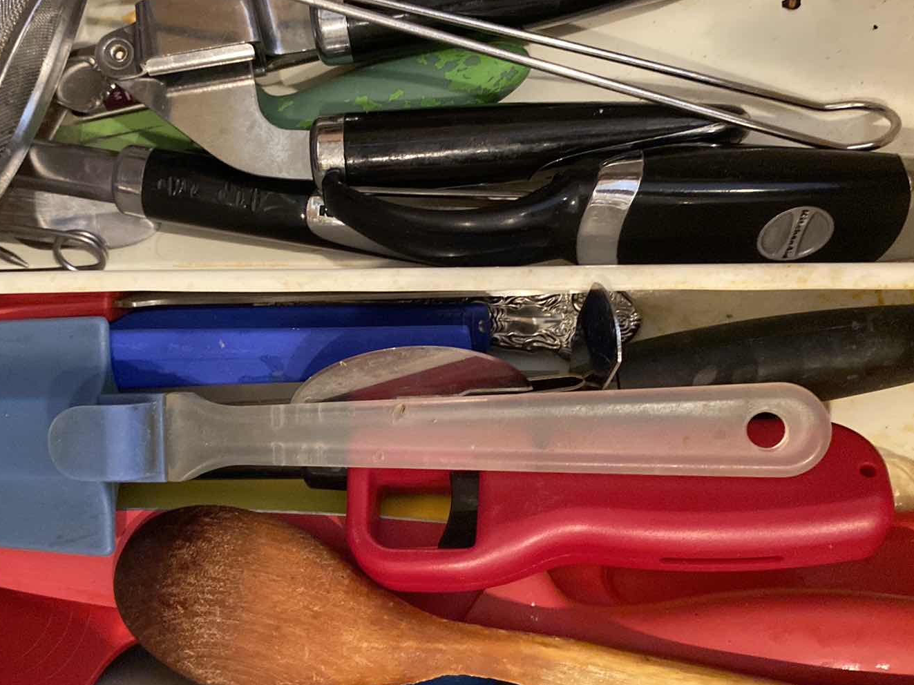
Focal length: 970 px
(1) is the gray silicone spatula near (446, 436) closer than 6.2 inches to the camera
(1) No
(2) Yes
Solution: (1) No
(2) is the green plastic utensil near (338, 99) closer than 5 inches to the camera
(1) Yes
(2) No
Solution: (2) No
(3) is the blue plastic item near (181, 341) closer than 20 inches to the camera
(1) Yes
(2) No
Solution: (1) Yes
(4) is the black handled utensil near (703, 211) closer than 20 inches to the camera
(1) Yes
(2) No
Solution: (1) Yes
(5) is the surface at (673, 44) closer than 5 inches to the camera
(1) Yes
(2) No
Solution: (2) No
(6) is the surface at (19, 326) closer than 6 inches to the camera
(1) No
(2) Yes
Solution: (1) No
